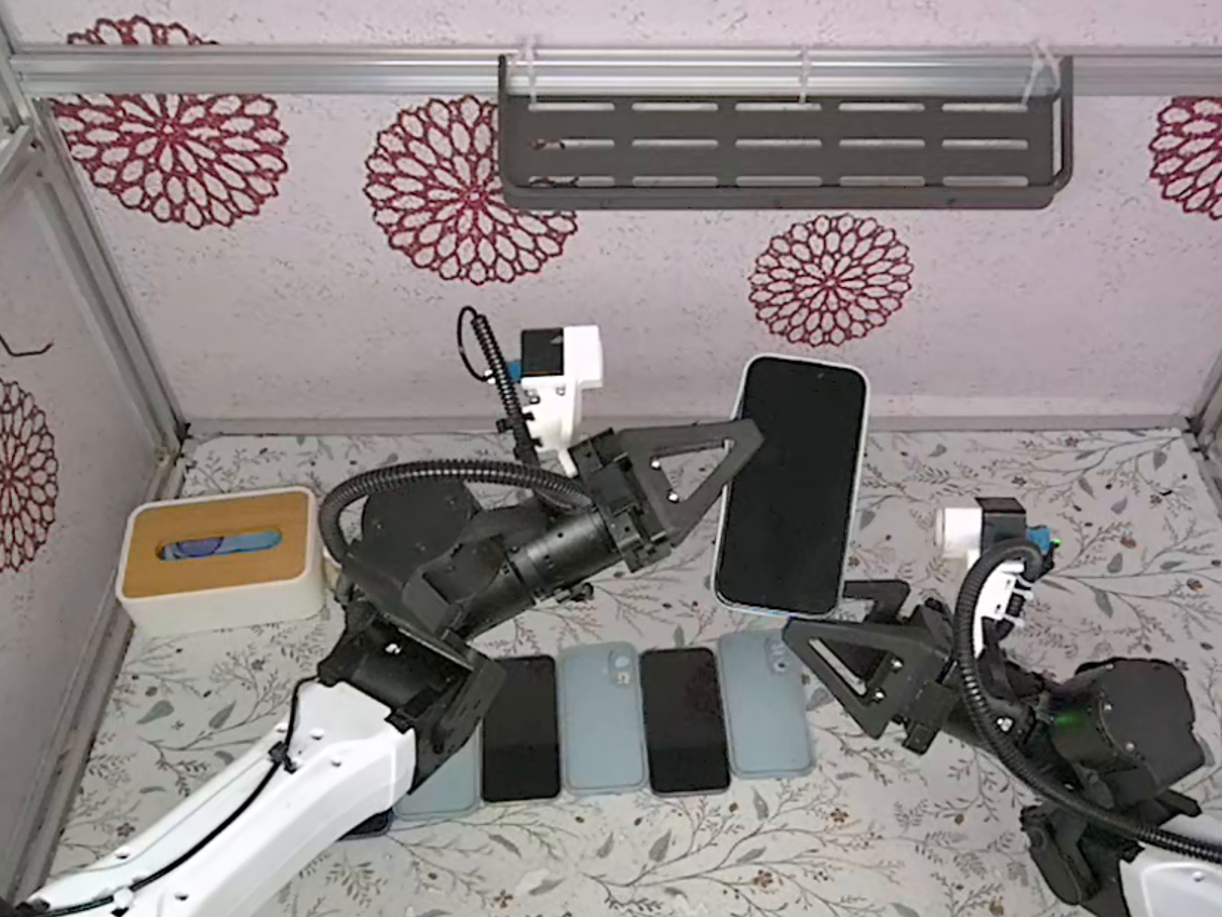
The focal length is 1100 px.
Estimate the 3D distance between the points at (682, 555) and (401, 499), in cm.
60.4
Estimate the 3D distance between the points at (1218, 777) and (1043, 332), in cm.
49.2
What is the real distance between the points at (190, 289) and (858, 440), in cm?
79.5
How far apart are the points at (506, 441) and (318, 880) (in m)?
0.480
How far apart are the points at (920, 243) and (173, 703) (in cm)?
84.9
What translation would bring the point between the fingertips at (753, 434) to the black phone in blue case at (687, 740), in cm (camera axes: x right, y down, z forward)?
-2.4, 24.2, 34.7
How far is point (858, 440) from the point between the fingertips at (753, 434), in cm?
6.0
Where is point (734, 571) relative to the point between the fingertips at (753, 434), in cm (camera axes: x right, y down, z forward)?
-1.2, 7.9, -1.0
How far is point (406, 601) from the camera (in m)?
0.530
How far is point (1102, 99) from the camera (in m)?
0.987
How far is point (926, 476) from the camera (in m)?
1.199
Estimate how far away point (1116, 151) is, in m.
1.027
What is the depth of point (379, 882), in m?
0.908
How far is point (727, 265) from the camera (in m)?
1.128
